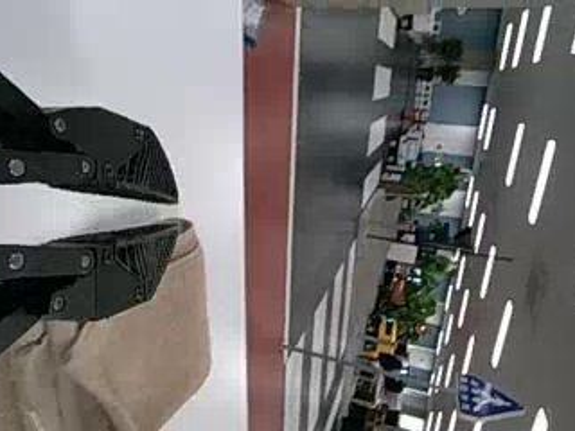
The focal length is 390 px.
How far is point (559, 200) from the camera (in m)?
4.986
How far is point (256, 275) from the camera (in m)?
2.861
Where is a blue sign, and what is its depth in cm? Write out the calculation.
Position in the image: (486, 404)
Edges: (459, 398), (514, 398)
Size in the image = 514 − 459 = 55 px
True size ≈ 45.2 cm
Depth = focal length × true size ÷ size in the image = 390 × 45.2 ÷ 55 = 320.5 cm
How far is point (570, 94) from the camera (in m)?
5.217
